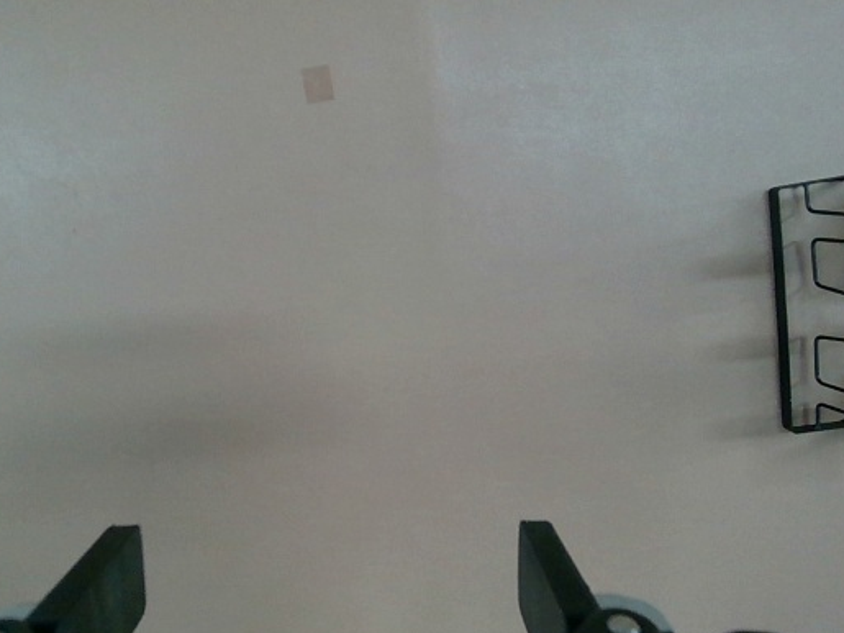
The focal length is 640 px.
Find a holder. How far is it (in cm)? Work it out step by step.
Position in the image: (789, 314)
Opposite edges: (830, 179), (830, 430)
Apparent size = 430 - 179 = 251 px
Physical size ≈ 23.0 cm
Depth = focal length * physical size / apparent size = 640 * 23.0 / 251 = 58.6 cm
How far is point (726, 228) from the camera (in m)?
0.562
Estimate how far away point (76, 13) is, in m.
0.539
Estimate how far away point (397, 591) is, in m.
0.611
